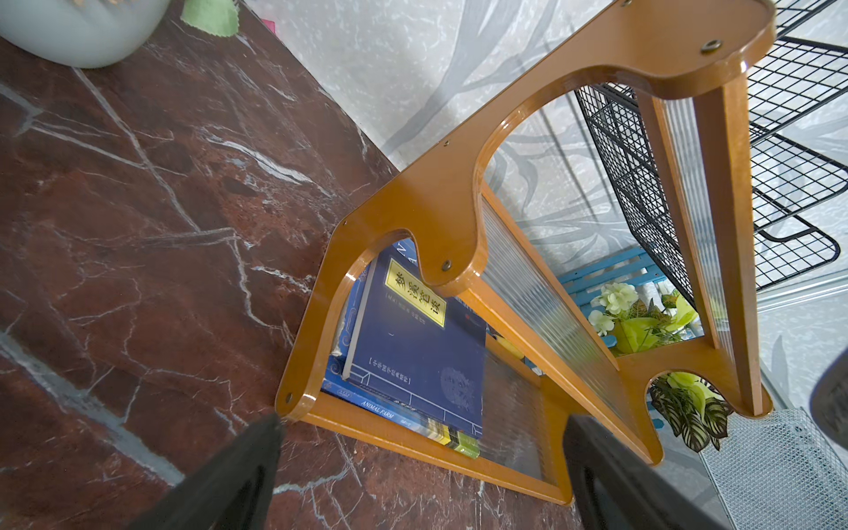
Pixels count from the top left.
In a y-up frame laid over the photo, is the y component of the offset vector from the bookshelf located at x=640, y=47 toward the yellow label located at x=402, y=282 negative or positive? Negative
Which horizontal direction in the camera image points from the bookshelf located at x=640, y=47 toward the dark blue book located at x=416, y=354: right or left? Left
To wedge a folded napkin into the gap between the yellow label located at x=402, y=282 and the bookshelf located at x=640, y=47, which side of the yellow label located at x=402, y=282 should it go against, from the camera's view: right or left? Right
